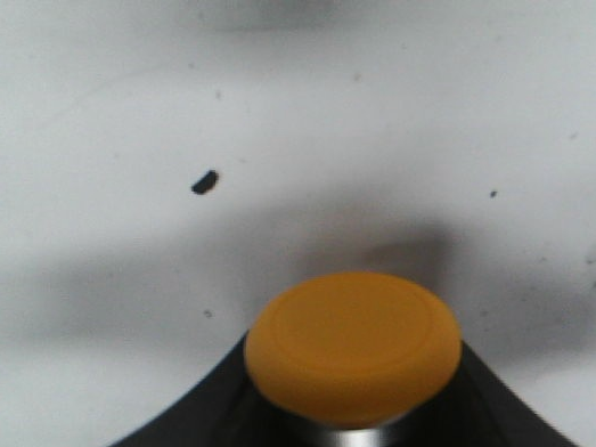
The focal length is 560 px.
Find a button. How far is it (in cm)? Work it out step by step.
Pixel: (352, 348)
Opposite edges: (245, 350), (460, 350)
Size in pixels = 460 - 245 = 215 px
Physical size: about 3.8 cm
Depth = focal length * physical size / size in pixels = 560 * 3.8 / 215 = 9.9 cm
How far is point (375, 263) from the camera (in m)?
0.121
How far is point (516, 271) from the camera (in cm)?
12.5
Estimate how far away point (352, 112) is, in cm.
10.6
